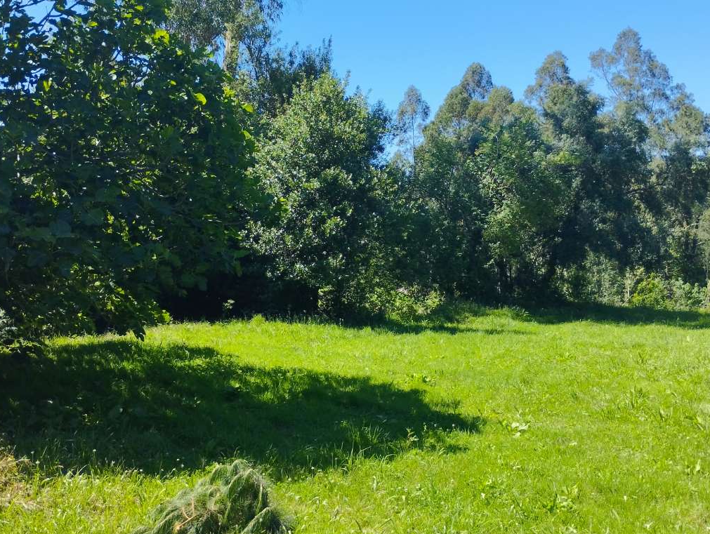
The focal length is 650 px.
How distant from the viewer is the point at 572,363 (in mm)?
12796

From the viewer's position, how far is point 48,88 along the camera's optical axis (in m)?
7.57

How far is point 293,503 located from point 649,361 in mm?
9486

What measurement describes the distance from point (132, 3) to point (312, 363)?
23.1 ft

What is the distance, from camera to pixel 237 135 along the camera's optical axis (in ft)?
28.2

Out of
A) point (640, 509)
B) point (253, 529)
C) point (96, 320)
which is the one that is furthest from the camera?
point (96, 320)

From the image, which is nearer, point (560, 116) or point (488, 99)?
point (560, 116)

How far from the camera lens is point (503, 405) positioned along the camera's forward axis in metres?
9.67

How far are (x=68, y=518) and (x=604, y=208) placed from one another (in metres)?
30.2

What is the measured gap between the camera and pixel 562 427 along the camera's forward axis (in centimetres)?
854

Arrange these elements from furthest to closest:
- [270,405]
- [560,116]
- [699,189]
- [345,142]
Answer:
[699,189] → [560,116] → [345,142] → [270,405]

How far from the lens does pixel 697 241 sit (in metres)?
48.2

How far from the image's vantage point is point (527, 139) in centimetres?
2970

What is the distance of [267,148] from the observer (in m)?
20.0

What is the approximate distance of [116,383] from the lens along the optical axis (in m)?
9.17

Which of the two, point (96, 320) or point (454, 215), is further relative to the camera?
point (454, 215)

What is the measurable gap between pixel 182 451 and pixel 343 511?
7.57 ft

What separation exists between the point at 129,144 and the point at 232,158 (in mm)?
1275

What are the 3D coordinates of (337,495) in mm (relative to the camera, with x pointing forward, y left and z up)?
(5865, 162, -2073)

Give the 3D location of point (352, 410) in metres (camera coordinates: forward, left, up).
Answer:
(9.27, 0.04, -2.05)

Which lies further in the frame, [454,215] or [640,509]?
[454,215]

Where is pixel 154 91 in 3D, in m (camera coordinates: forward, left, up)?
(7.89, 2.46, 2.15)

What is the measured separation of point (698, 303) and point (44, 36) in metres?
37.7
